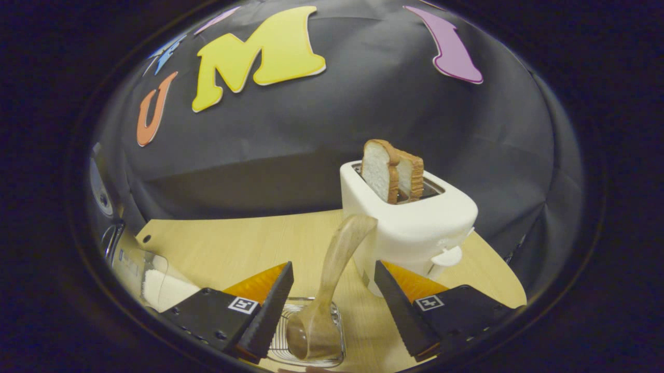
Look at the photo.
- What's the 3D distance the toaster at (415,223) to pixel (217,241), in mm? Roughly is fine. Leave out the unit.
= 432
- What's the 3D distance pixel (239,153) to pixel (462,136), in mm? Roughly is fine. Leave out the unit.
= 510
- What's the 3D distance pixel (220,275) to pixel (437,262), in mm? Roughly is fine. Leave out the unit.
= 364
